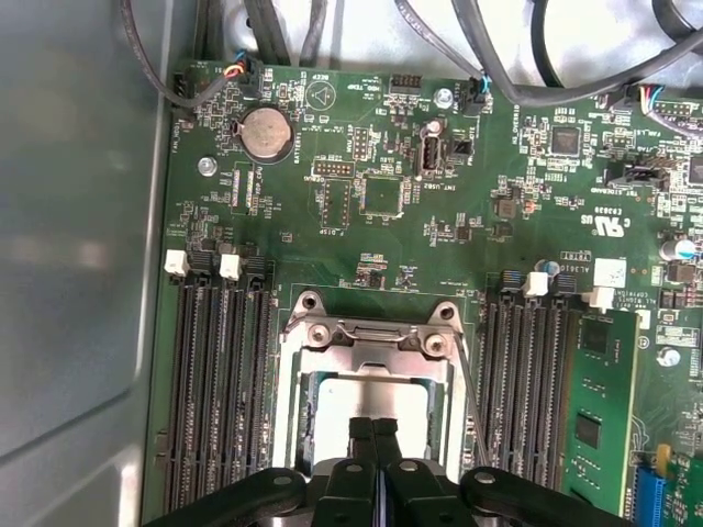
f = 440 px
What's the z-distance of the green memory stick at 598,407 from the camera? Roughly 0.156 m.
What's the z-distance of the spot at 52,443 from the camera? Roughly 0.123 m.
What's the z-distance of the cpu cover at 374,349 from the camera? Roughly 0.171 m.
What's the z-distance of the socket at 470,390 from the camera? Roughly 0.173 m.
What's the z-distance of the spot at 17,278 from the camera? Roughly 0.106 m.
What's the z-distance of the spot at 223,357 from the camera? Roughly 0.175 m.
